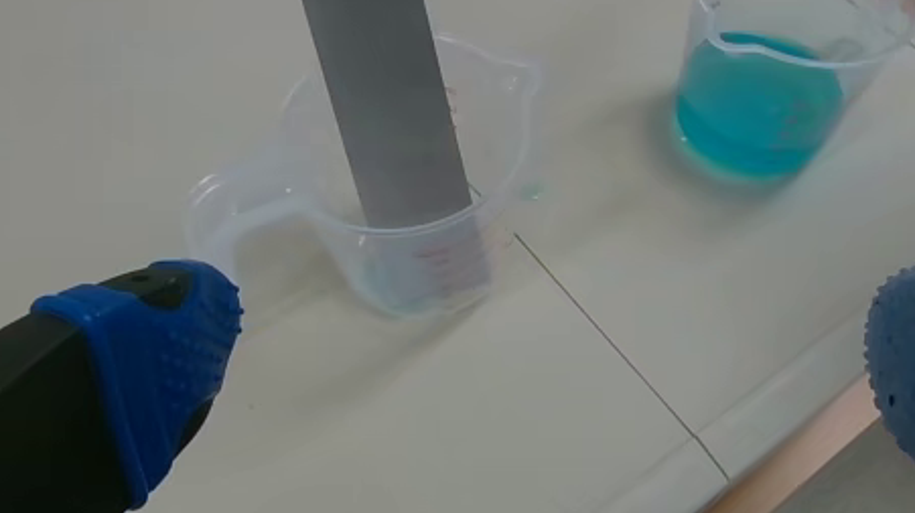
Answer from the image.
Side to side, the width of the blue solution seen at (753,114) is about 7 cm.
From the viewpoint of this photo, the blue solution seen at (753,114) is 35 cm away.
